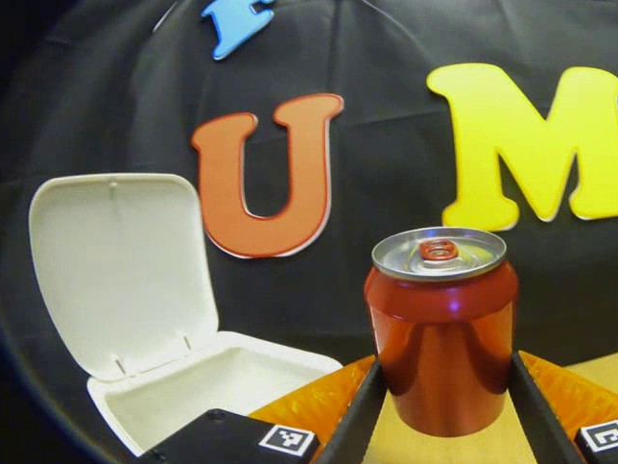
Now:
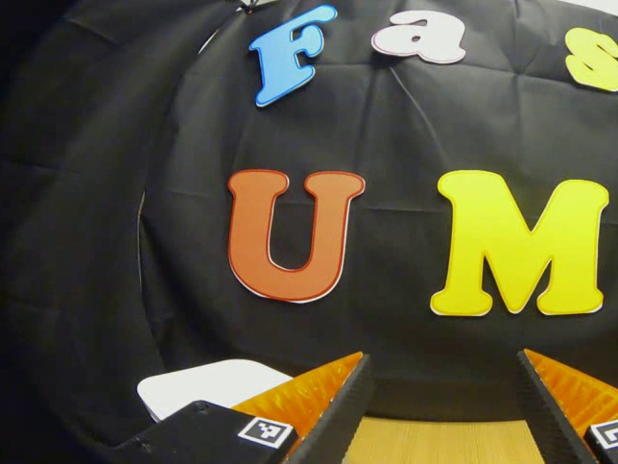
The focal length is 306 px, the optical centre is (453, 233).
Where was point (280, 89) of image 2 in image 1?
[238, 38]
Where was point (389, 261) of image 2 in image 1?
[385, 181]
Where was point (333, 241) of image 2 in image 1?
[315, 171]
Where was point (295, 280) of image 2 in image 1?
[278, 229]
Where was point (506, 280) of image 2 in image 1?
[529, 181]
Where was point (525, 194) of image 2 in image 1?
[529, 83]
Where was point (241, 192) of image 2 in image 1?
[206, 146]
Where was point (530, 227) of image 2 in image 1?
[543, 116]
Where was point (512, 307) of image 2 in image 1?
[543, 214]
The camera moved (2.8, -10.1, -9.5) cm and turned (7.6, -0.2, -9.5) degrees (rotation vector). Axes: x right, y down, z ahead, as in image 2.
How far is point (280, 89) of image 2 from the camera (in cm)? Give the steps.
Match in image 1: (238, 38)
Lens distortion: too large to triangulate
Depth by eye ≈ 55.1 cm
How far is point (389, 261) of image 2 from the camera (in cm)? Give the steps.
Match in image 1: (385, 181)
Lens distortion: too large to triangulate
Depth by eye ≈ 54.2 cm
